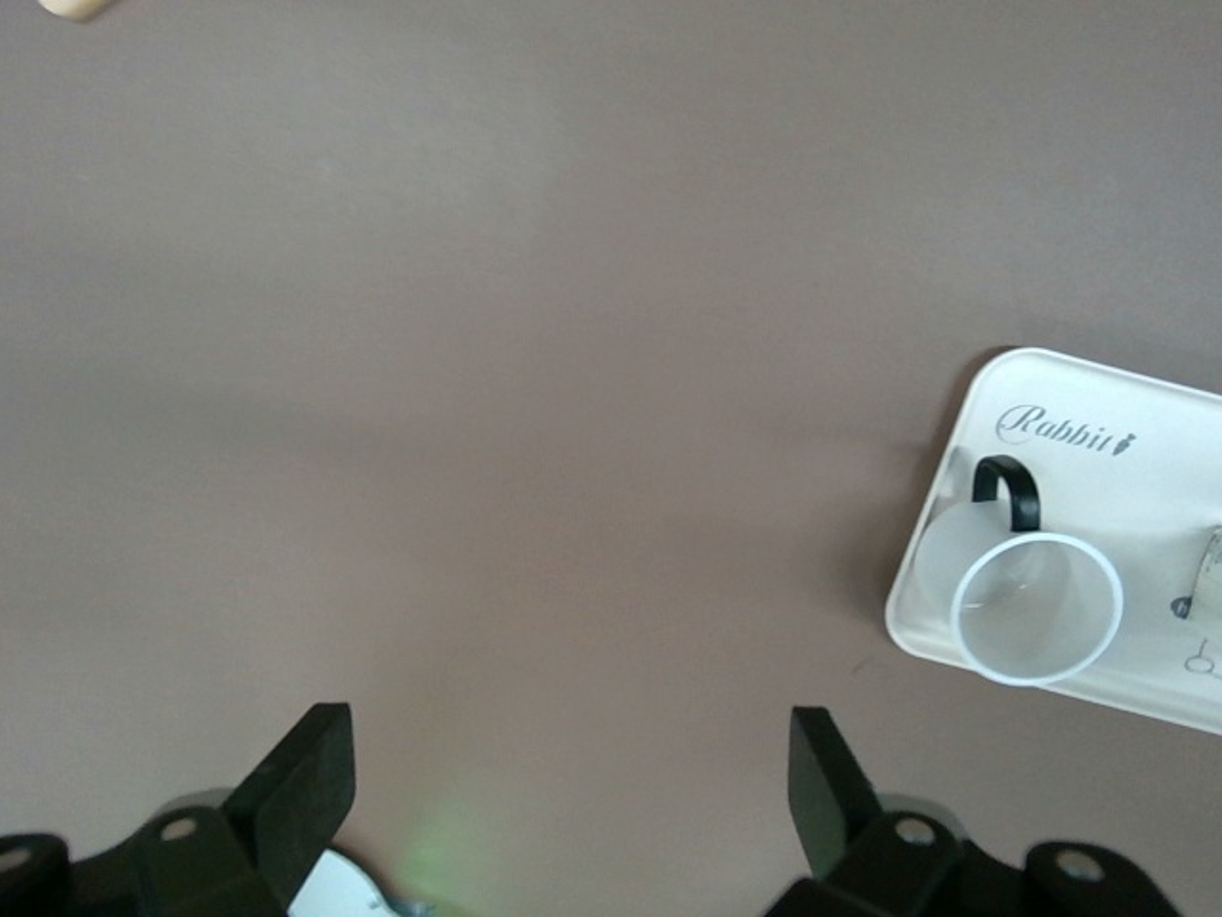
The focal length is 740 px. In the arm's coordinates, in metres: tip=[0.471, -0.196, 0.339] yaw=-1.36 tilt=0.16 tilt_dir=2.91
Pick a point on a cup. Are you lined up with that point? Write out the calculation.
Cup: at (1028, 597)
Spot straight below the gripper: (636, 439)
Gap right in the image ~ 0.263 m
Gap up in the image ~ -0.107 m
Image right, in the arm's axes = (cos(yaw), sin(yaw)) = (cos(-1.36), sin(-1.36)) = (0.209, -0.978)
Image up, in the arm's axes = (-sin(yaw), cos(yaw)) = (0.978, 0.209)
Move = gap right * image right + gap up * image up = 0.263 * (0.209, -0.978) + (-0.107) * (0.978, 0.209) = (-0.050, -0.280) m
Target = tip + move = (0.471, -0.196) + (-0.050, -0.280) = (0.421, -0.476) m
Length of the move = sqrt((-0.050)**2 + (-0.280)**2) = 0.284 m
Lined up (within 0.02 m)? 0.284 >= 0.02, so no
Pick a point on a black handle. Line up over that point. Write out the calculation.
Black handle: at (999, 467)
Spot straight below the gripper: (636, 439)
Gap right in the image ~ 0.216 m
Gap up in the image ~ -0.006 m
Image right, in the arm's axes = (cos(yaw), sin(yaw)) = (cos(-1.36), sin(-1.36)) = (0.209, -0.978)
Image up, in the arm's axes = (-sin(yaw), cos(yaw)) = (0.978, 0.209)
Move = gap right * image right + gap up * image up = 0.216 * (0.209, -0.978) + (-0.006) * (0.978, 0.209) = (0.039, -0.213) m
Target = tip + move = (0.471, -0.196) + (0.039, -0.213) = (0.510, -0.409) m
Length of the move = sqrt(0.039**2 + (-0.213)**2) = 0.217 m
Lined up to begin with (within 0.02 m)? 0.217 >= 0.02, so no
